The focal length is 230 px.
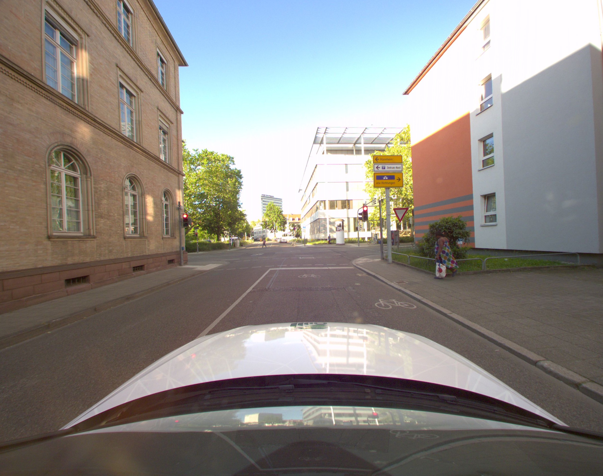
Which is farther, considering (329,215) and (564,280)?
(329,215)

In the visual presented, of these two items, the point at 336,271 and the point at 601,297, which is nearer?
the point at 601,297

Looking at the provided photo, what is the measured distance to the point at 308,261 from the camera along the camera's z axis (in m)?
14.1

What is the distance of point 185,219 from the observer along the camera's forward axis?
14.0 m

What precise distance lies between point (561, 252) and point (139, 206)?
1755 cm

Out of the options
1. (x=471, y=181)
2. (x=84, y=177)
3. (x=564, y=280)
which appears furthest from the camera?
(x=471, y=181)

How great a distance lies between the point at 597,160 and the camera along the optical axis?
7241 mm

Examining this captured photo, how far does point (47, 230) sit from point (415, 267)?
12136mm

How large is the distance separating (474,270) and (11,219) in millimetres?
13062

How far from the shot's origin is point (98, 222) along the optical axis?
8.05m

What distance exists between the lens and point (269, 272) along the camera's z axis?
10.0 meters

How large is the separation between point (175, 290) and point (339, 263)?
8470mm

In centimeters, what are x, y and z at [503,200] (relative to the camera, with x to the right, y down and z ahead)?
(895, -161, 1023)

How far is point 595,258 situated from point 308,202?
60477mm

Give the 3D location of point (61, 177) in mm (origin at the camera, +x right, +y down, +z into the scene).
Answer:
(-7639, -1826, 7061)

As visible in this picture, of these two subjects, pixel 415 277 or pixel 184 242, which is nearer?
pixel 415 277

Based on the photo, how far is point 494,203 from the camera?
10974mm

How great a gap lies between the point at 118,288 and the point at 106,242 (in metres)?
1.98

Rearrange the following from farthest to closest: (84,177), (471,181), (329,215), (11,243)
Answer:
(329,215)
(471,181)
(84,177)
(11,243)

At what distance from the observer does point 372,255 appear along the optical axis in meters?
17.1

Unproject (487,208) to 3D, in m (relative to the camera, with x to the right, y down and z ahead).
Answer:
(9.10, -1.42, 11.32)

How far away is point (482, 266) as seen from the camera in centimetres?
768

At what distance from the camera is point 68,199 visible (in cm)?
736
